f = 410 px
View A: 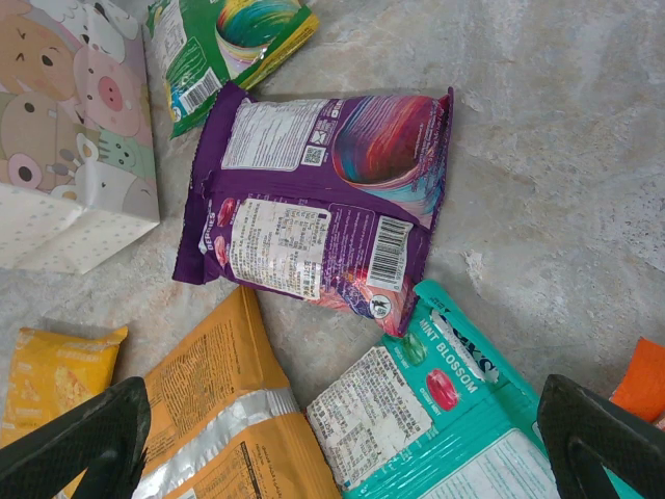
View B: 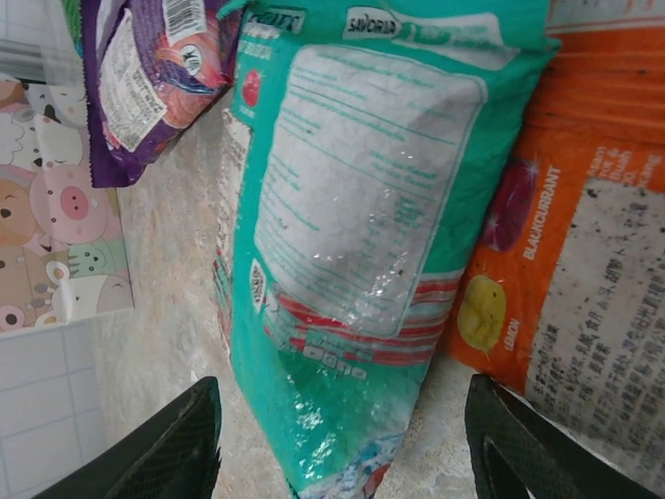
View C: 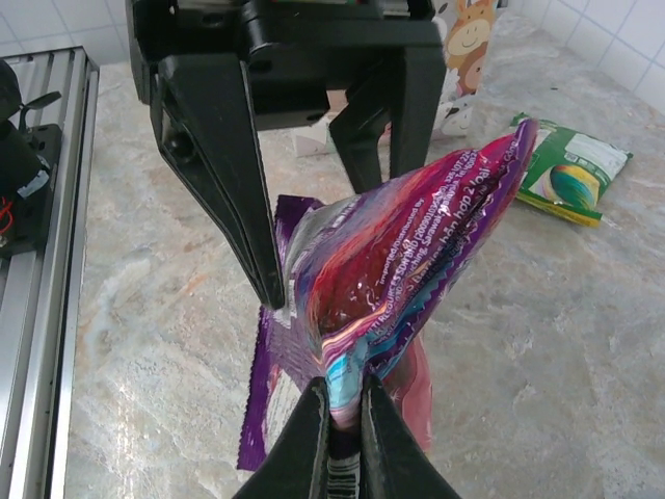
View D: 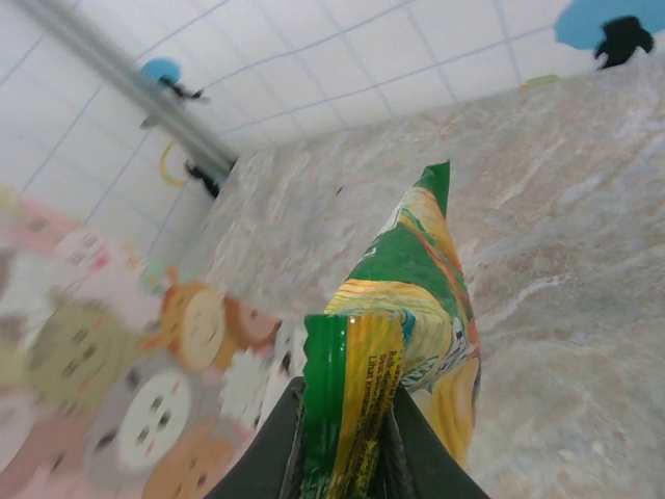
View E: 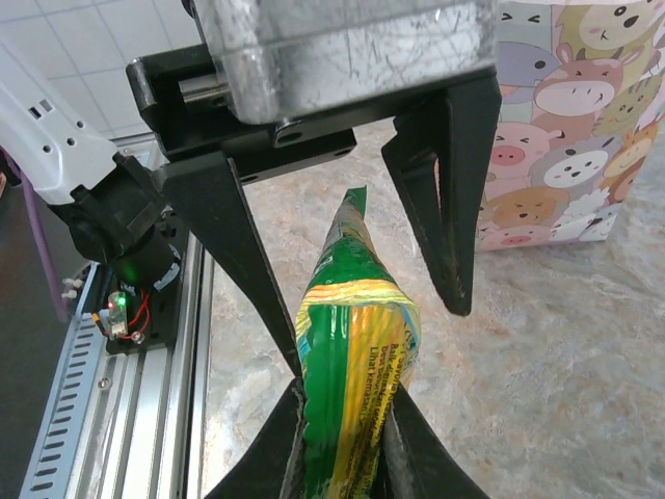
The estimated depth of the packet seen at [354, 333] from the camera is 6.9 cm.
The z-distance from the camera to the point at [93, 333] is 43.0 cm.
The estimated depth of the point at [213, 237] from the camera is 11.2 cm.
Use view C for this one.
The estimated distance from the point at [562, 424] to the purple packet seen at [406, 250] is 27.9 cm.
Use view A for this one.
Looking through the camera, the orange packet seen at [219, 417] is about 21.9 cm away.
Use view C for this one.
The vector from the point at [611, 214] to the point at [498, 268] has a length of 15.0 cm.
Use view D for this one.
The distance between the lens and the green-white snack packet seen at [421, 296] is 10.3 cm.
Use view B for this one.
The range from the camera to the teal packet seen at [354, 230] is 8.6 cm.
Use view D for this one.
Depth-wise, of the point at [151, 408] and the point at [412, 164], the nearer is the point at [151, 408].
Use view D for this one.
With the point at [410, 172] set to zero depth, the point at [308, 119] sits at 15.3 cm.
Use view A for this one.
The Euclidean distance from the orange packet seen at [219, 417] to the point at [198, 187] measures 13.8 cm.
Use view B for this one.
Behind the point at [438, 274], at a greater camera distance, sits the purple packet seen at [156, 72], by 9.1 cm.
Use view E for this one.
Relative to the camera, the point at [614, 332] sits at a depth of 36.8 cm.
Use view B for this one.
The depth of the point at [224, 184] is 15.2 cm.
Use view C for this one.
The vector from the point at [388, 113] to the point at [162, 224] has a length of 31.7 cm.
